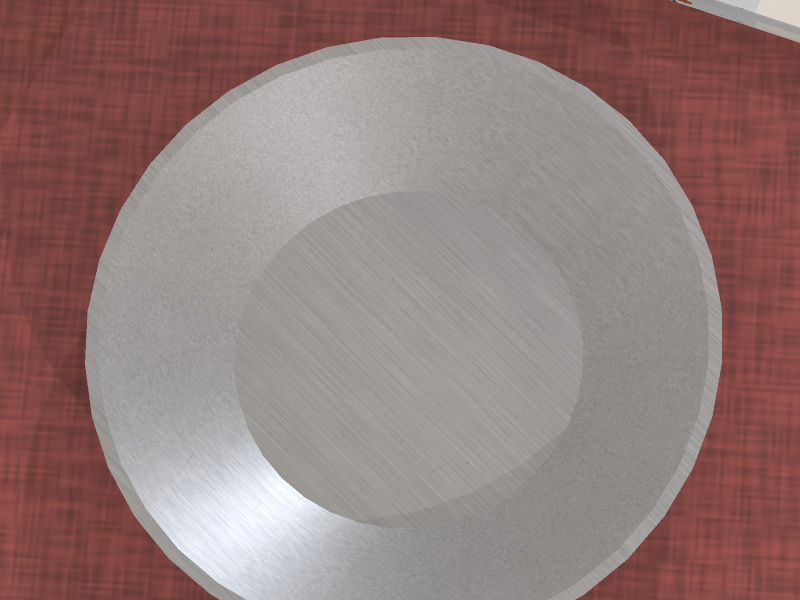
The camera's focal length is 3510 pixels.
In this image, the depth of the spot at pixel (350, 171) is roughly 82 cm.
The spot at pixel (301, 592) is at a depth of 78 cm.
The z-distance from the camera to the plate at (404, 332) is 81 cm.
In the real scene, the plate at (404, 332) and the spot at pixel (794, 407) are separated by 9 cm, point to point.
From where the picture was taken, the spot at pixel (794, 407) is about 80 cm away.
